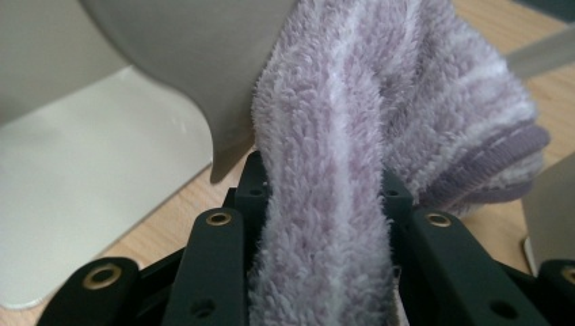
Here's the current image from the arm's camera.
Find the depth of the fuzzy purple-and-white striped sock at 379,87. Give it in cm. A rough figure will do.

9

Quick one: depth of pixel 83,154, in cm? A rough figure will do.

14

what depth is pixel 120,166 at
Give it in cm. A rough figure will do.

14

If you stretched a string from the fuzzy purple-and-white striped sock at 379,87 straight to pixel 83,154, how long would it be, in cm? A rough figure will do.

14

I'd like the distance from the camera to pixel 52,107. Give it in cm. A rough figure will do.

15

